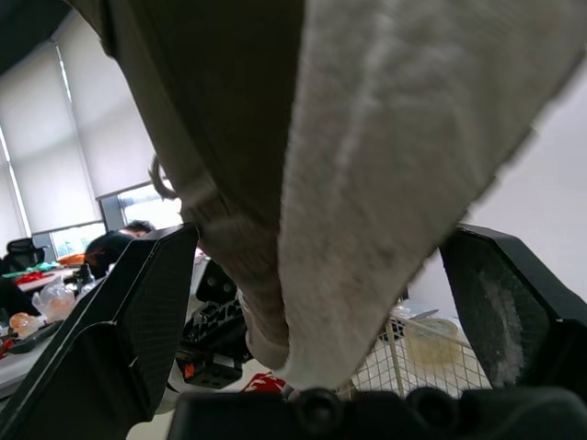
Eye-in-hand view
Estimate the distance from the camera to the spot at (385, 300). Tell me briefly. Depth: 81 millimeters.
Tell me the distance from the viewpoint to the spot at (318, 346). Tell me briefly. Roughly 96 millimeters.
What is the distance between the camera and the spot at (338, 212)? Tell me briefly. Approximately 76 millimeters.
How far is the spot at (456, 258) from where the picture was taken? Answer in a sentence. The camera is 88 millimeters from the spot at (456, 258).
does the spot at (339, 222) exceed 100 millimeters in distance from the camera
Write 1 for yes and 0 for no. 0
